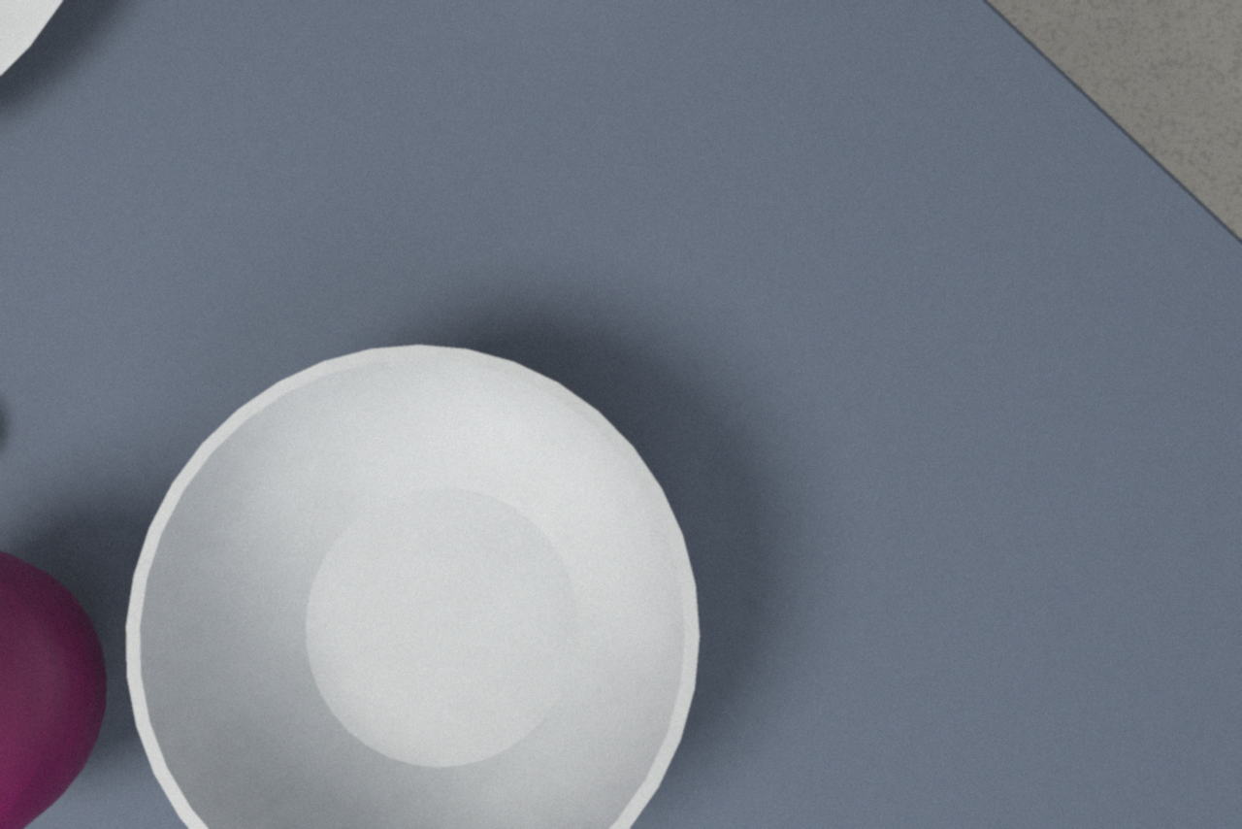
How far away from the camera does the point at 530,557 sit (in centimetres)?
29.4

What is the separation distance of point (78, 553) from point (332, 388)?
8.6 cm

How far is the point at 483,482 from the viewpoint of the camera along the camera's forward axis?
0.296 meters

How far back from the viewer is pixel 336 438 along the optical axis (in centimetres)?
28.8

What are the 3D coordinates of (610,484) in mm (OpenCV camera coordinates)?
(-2, 16, 278)

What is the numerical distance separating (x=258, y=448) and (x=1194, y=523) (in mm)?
218

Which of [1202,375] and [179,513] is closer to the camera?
[179,513]

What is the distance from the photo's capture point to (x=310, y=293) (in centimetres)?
31.1

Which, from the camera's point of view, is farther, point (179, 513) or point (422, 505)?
point (422, 505)

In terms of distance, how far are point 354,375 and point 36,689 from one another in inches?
3.60

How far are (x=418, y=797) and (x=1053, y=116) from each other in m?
0.224

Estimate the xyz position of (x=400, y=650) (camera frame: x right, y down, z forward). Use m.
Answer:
(-0.053, 0.056, 0.294)

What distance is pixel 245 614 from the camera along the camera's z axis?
289 millimetres

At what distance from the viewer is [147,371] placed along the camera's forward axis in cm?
31.1

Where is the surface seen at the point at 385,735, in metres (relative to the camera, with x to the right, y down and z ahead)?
(-0.056, 0.076, 0.291)

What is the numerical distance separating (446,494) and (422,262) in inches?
2.34

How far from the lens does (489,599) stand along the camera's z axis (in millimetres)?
294

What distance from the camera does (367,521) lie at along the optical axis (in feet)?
0.978

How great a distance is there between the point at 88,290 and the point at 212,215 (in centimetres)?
3.7

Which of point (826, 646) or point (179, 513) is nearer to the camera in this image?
point (179, 513)

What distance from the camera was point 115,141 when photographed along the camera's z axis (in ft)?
1.050
